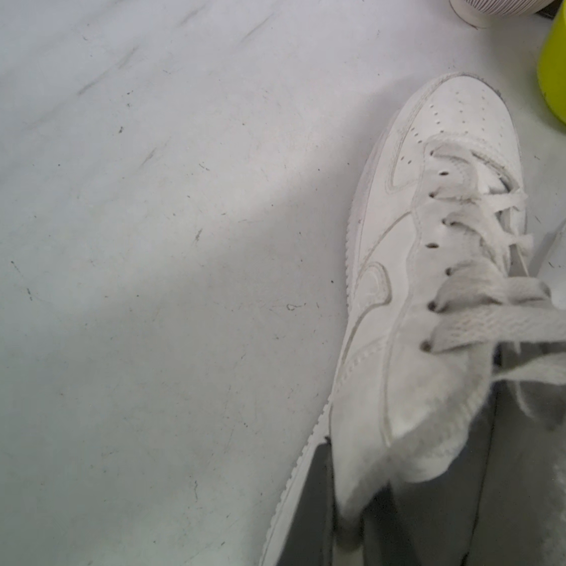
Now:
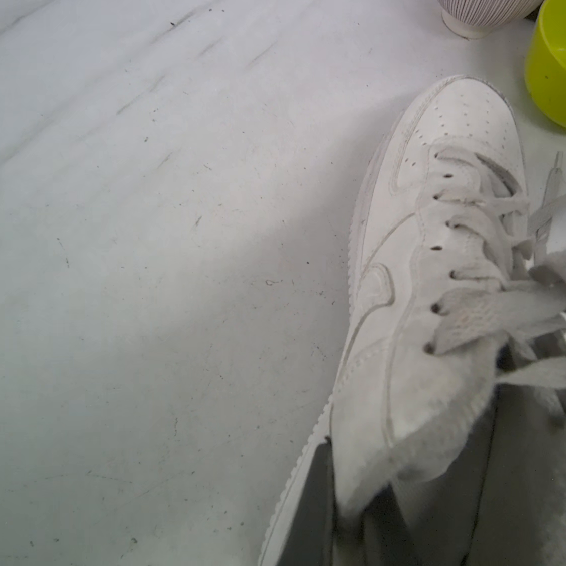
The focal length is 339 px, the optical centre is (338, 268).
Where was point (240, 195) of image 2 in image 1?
[247, 201]
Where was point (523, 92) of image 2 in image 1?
[533, 90]
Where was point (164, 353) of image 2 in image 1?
[170, 402]
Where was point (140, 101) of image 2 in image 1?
[109, 79]
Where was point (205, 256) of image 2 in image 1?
[211, 278]
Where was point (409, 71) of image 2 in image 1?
[421, 59]
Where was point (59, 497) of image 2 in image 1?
out of view
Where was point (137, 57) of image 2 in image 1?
[99, 21]
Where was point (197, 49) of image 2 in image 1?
[177, 16]
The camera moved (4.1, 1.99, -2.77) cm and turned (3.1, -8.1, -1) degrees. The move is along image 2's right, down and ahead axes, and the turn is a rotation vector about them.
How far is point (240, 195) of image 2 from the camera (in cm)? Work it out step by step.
Match in image 1: (247, 201)
Lens distortion: small
With the camera's turn undone = (247, 201) rotated by (-3.1, 8.1, 1) degrees = (298, 220)
Shift in x = 298 - 240 = 58 px
Pixels from centre = 298 - 338 = -40 px
Depth = (focal length * move right - pixels from centre * move ahead) / shift = (339 * 4.1 - (-40) * (-2.77)) / 58 = (1389.9 - 110.8) / 58 = 1279.1 / 58 = 22.1 cm
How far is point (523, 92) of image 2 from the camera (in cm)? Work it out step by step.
Match in image 1: (533, 90)
Lens distortion: small, but non-square pixels can throw off triangulation
Depth: about 27.6 cm
